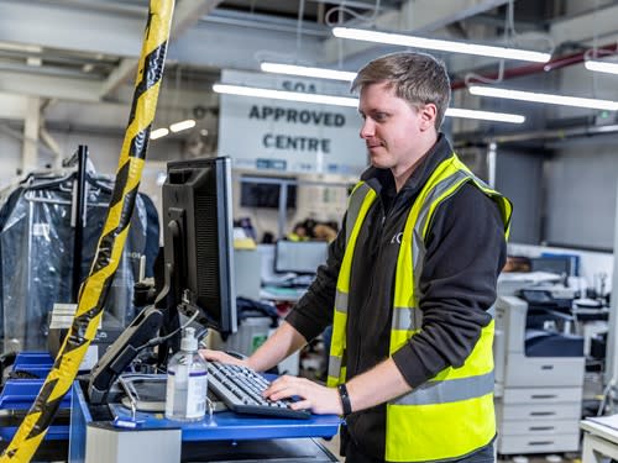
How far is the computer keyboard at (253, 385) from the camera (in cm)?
129.5
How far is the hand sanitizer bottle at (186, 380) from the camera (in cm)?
116.1
